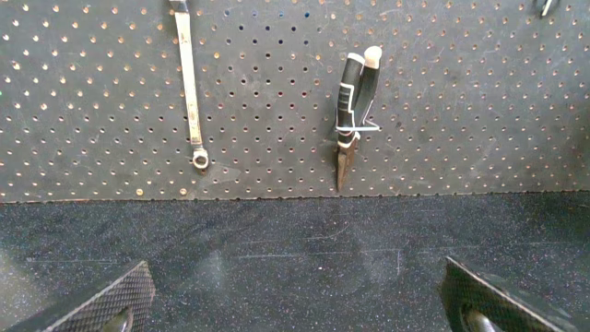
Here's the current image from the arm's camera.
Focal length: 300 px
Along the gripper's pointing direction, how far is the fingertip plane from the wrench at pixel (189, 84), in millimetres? 237 mm more.
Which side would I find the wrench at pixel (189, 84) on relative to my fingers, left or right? The answer is left.
